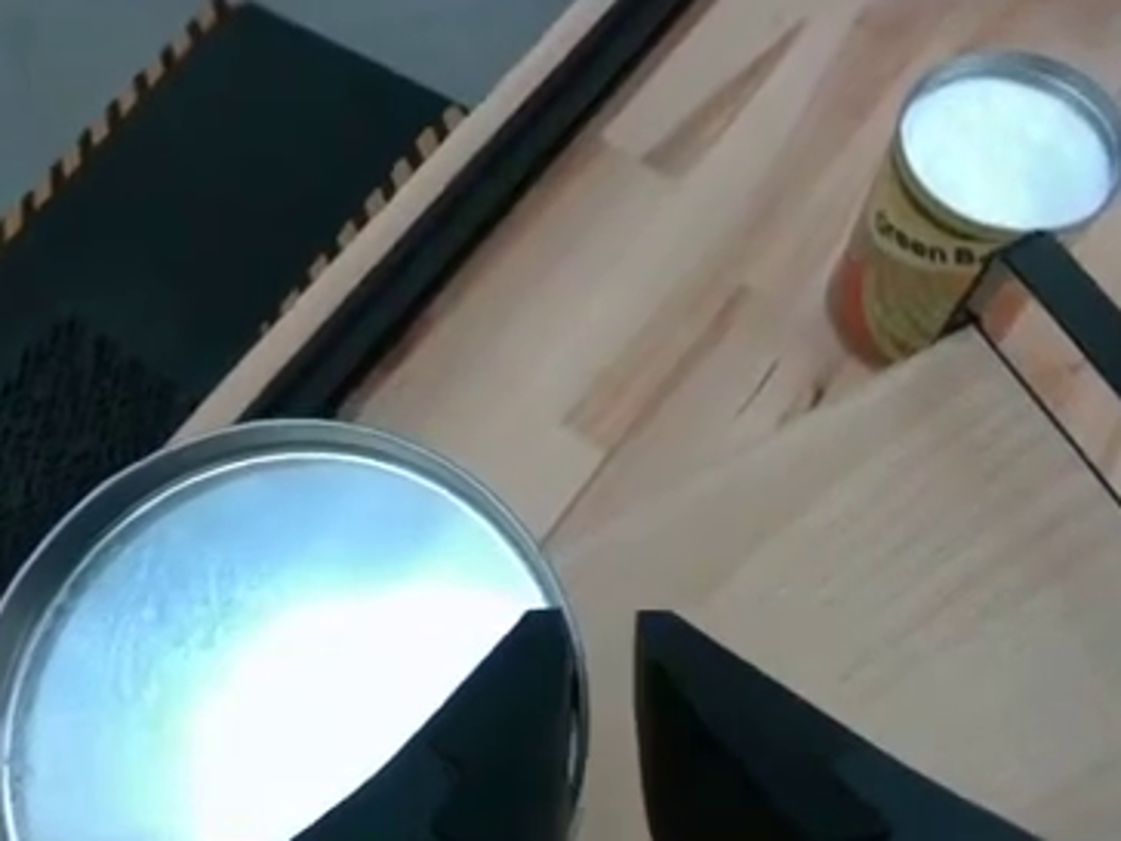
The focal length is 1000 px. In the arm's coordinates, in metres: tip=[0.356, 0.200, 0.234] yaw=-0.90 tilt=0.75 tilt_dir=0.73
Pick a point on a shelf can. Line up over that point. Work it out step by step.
Shelf can: at (1002, 167)
Where the gripper would land: (576, 824)
Gap right in the picture ≈ 0.130 m
Gap up in the picture ≈ 0.177 m
Picture right, in the arm's axes = (cos(yaw), sin(yaw)) = (cos(-0.90), sin(-0.90)) = (0.622, -0.783)
Picture up, in the arm's axes = (-sin(yaw), cos(yaw)) = (0.783, 0.622)
Move = gap right · picture right + gap up · picture up = 0.130 · (0.622, -0.783) + 0.177 · (0.783, 0.622) = (0.219, 0.008) m
New position = tip + move = (0.356, 0.200) + (0.219, 0.008) = (0.575, 0.208) m
Distance to move = √(0.219² + 0.008²) = 0.219 m
Lined up to begin with (within 0.02 m)? 0.219 ≥ 0.02, so no
